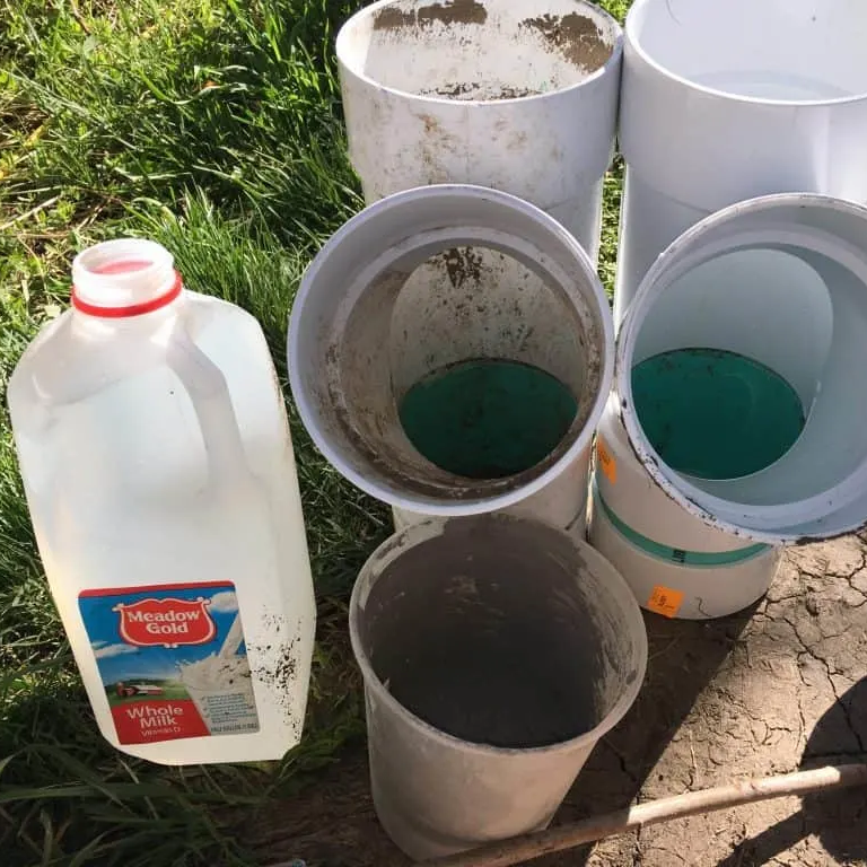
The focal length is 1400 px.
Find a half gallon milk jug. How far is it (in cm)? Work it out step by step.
Location: (166, 514)
Edge pixels: (111, 245), (221, 759)
Size in the image = sqrt((221 - 111)^2 + (759 - 245)^2) = 526 px
True size ≈ 22.5 cm
Depth = focal length * true size / size in the image = 1400 * 22.5 / 526 = 59.9 cm
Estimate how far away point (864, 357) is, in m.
0.681
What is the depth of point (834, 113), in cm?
60.0
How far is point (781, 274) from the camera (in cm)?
72.5
